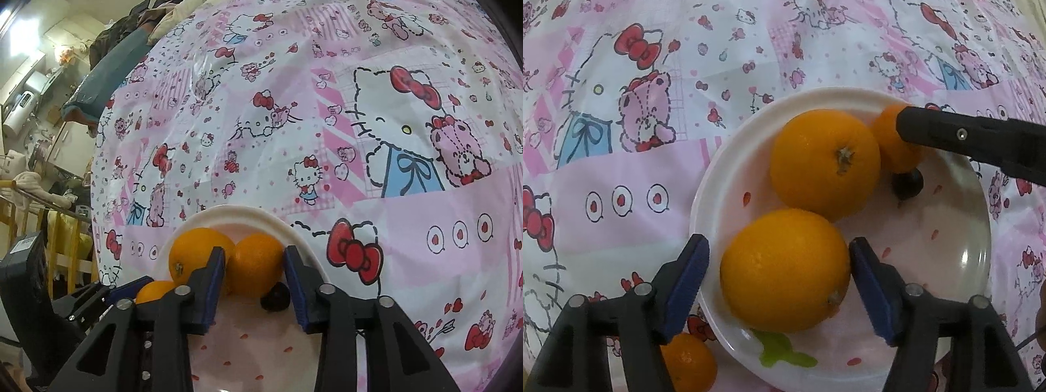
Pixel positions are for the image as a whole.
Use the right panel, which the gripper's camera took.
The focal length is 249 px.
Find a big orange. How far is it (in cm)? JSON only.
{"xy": [825, 163], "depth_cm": 11.4}
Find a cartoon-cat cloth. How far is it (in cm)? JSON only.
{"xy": [615, 167], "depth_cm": 13.4}
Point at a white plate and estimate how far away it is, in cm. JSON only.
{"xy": [712, 200], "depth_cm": 13.3}
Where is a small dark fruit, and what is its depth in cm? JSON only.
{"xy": [907, 183], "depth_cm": 15.3}
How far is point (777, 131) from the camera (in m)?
0.149
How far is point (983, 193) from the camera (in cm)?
13.7
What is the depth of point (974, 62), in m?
0.193
